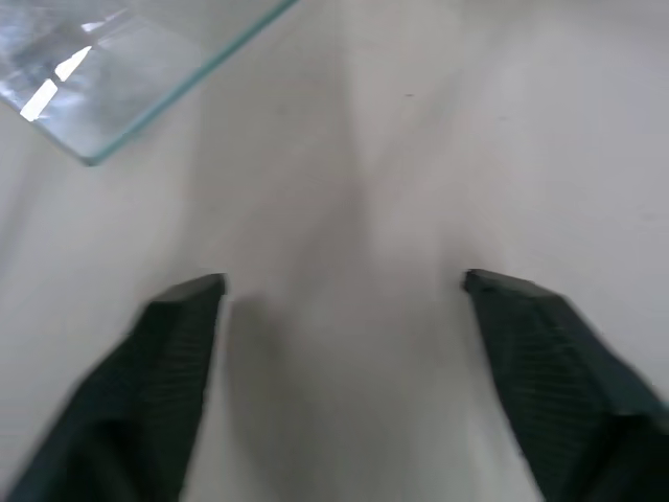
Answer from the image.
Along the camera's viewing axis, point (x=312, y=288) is 4.2 in out.
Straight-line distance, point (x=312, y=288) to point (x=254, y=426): 1.4 in.
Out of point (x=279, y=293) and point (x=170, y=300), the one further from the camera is point (x=279, y=293).
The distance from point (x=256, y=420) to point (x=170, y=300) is 1.4 in.
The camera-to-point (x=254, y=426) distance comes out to 3.6 in.
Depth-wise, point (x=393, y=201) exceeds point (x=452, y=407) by 1.0 in.
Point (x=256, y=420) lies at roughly 3.6 in from the camera.
